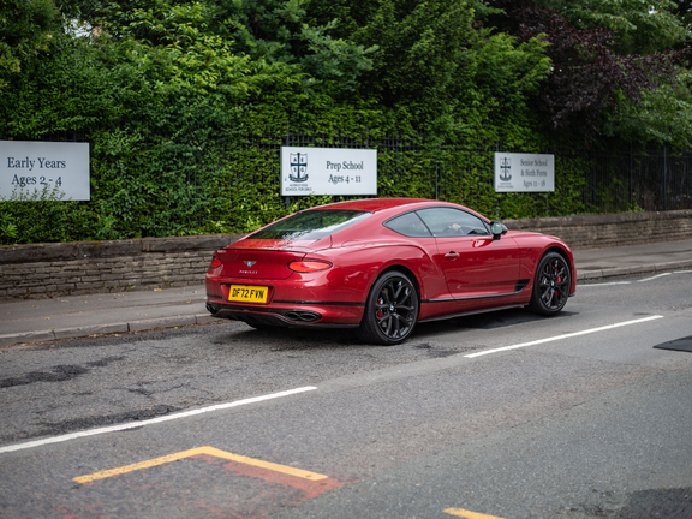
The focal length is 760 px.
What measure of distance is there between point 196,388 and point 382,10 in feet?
37.5

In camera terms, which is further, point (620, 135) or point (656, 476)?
point (620, 135)

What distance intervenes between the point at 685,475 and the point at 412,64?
41.9ft

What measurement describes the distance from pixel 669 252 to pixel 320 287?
14819mm

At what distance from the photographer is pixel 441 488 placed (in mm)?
3989

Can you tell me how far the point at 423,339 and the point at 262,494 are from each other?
464 centimetres

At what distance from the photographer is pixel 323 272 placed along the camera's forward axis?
7.42m

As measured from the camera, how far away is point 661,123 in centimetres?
2155

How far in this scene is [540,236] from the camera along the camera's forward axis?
9813 mm

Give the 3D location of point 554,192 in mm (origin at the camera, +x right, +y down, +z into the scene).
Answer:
(5615, -1797, 20539)

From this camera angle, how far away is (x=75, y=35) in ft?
44.6

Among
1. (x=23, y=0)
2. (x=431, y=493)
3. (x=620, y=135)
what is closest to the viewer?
(x=431, y=493)

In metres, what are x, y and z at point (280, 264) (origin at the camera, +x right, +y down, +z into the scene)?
(-0.65, 0.05, 7.53)

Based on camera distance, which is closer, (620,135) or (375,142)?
(375,142)

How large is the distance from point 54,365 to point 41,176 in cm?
528

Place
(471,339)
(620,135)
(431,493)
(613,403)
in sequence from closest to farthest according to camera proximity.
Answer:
1. (431,493)
2. (613,403)
3. (471,339)
4. (620,135)

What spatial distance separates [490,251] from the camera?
8985mm

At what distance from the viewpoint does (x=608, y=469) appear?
4.28m

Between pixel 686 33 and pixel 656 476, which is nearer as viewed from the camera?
pixel 656 476

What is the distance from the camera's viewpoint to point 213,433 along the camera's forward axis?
194 inches

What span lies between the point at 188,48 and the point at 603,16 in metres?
12.3

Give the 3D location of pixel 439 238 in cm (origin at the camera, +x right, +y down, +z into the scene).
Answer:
(105, -24, 855)

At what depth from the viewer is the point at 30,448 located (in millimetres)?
4646
